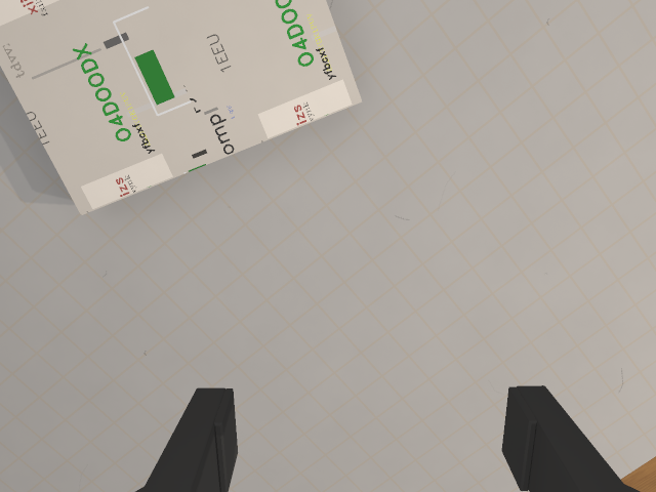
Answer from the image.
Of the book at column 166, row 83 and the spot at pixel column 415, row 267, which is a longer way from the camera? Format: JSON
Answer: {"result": "spot at pixel column 415, row 267"}
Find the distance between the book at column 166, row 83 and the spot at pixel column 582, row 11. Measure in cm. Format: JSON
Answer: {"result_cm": 29.1}
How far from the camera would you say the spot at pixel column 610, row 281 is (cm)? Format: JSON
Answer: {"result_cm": 41.6}
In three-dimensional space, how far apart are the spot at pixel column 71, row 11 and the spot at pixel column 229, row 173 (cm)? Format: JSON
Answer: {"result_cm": 14.0}
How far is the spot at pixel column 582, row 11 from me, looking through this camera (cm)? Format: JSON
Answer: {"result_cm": 36.0}
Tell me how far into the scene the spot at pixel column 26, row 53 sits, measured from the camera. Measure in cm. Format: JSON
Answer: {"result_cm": 32.4}
